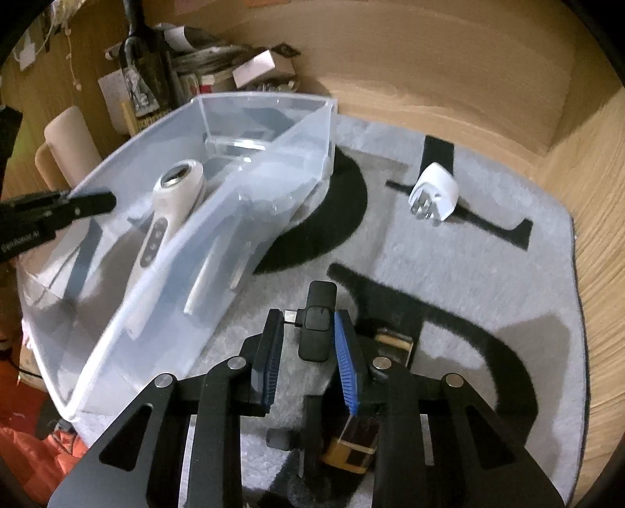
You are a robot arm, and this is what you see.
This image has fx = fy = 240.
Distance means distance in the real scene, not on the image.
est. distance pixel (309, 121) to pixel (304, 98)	4.6 cm
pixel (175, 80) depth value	25.3 cm
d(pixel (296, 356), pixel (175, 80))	40.4 cm
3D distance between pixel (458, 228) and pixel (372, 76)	26.7 cm
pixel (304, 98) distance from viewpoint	17.0 cm
